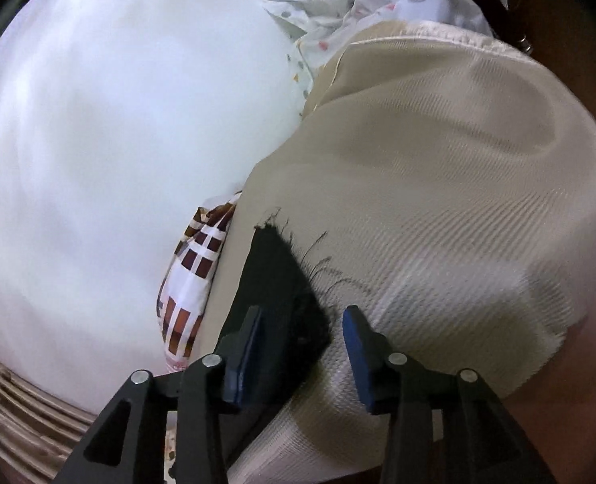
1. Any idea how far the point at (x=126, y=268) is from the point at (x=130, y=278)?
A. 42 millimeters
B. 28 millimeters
A
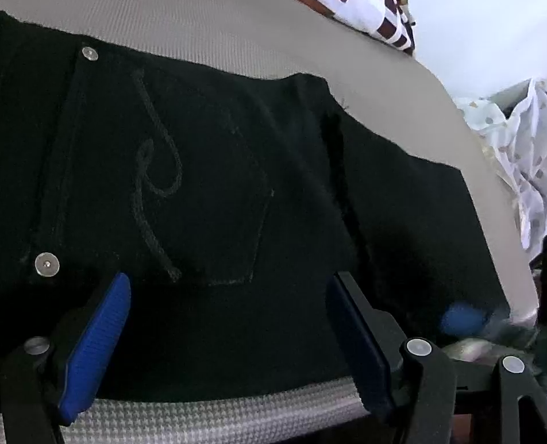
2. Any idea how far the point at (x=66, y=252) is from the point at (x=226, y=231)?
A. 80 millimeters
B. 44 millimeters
A
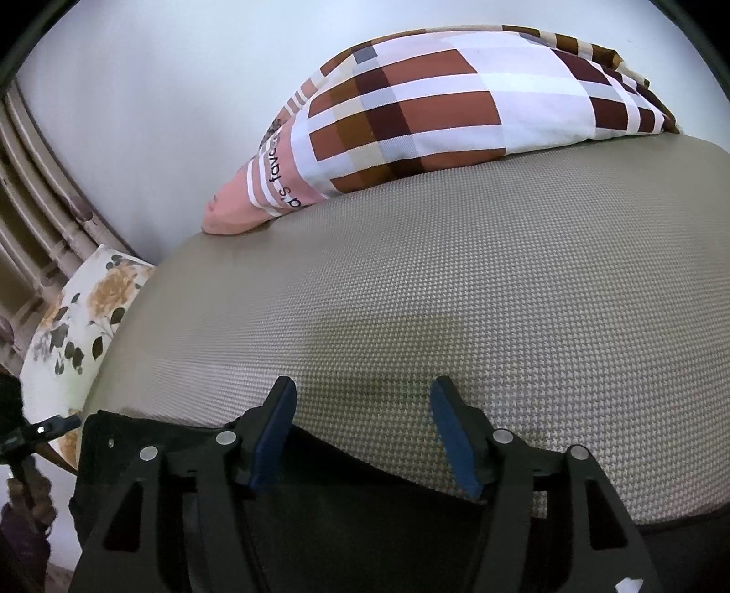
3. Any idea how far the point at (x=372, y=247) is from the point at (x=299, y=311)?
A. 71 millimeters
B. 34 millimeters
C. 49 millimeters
A
